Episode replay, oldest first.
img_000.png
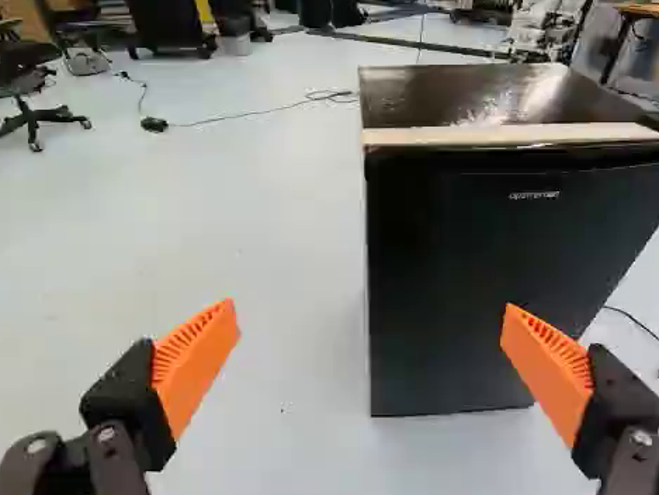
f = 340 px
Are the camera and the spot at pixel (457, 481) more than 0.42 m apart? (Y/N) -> Y
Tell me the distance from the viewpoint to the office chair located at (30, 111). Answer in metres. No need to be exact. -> 2.4 m
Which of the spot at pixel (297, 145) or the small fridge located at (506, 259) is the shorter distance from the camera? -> the small fridge located at (506, 259)
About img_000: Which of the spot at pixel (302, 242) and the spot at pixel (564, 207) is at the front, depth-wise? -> the spot at pixel (564, 207)
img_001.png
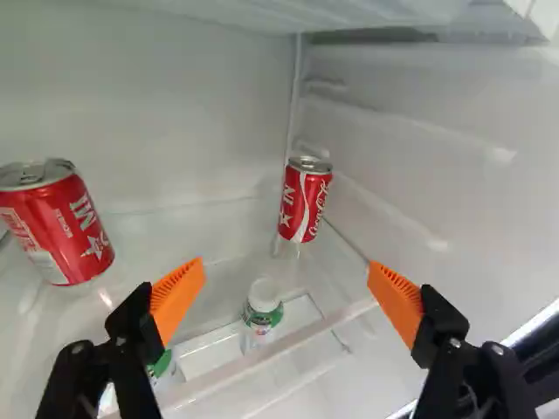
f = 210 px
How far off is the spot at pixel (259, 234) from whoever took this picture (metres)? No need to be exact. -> 0.4 m
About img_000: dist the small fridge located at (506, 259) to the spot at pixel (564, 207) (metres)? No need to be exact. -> 0.1 m
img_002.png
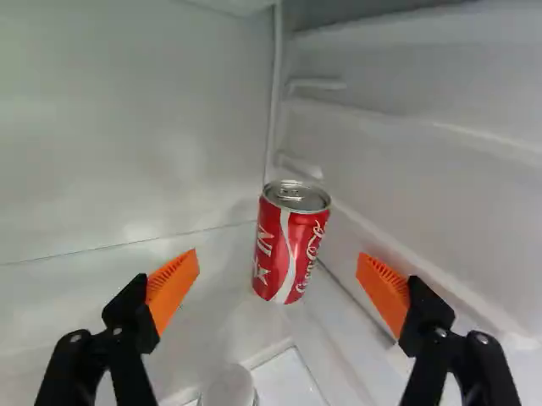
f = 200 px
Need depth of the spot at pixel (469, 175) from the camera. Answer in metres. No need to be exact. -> 0.1 m
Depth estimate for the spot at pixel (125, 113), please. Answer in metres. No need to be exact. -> 0.2 m
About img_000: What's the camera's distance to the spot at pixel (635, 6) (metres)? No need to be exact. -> 2.0 m
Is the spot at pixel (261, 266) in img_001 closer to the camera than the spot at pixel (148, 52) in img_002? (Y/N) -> N
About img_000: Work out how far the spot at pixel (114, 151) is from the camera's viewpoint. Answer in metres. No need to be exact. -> 2.3 m
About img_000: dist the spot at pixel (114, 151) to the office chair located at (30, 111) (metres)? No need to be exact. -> 0.7 m
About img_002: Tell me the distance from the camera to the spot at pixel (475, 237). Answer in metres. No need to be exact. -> 0.1 m
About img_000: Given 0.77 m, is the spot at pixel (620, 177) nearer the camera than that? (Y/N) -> Y
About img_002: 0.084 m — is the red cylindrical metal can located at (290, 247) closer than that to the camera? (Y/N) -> N
